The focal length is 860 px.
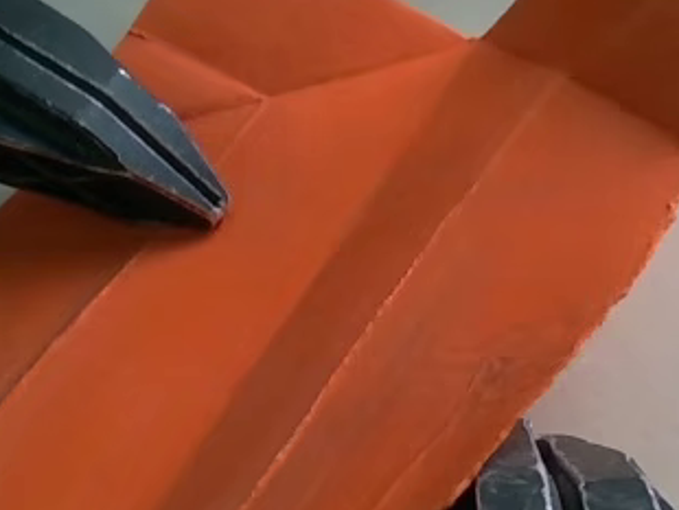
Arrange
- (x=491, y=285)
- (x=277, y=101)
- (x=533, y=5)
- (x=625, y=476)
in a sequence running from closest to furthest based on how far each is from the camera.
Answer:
(x=625, y=476) → (x=491, y=285) → (x=533, y=5) → (x=277, y=101)

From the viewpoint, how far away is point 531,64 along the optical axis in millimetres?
158

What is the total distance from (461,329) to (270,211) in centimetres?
6.8

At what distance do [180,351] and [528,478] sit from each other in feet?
0.298

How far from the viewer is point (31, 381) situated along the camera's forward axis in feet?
0.510

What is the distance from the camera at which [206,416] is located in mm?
138

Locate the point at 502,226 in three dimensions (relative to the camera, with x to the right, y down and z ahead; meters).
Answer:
(0.024, -0.004, 0.124)

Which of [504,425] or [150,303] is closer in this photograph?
[504,425]

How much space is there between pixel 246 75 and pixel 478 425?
0.407 feet

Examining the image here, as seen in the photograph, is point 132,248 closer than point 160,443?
No

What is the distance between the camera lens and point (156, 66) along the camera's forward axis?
20.2cm

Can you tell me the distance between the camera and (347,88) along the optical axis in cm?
18.6

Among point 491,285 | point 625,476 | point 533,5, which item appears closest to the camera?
point 625,476

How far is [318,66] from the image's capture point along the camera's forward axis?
7.55 inches

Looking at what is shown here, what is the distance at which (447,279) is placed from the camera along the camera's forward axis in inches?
4.68

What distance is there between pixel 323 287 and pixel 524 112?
45mm

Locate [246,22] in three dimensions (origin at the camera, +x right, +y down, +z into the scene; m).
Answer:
(-0.020, -0.051, 0.201)

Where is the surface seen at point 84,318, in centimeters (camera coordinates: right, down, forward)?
(-4.6, 1.2, 16.5)

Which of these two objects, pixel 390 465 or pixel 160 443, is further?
pixel 160 443

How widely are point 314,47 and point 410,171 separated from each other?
0.180 ft

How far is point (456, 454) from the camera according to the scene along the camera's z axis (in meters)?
0.083

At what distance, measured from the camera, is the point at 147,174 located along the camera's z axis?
165mm

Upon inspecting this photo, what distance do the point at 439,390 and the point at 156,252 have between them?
8.7cm
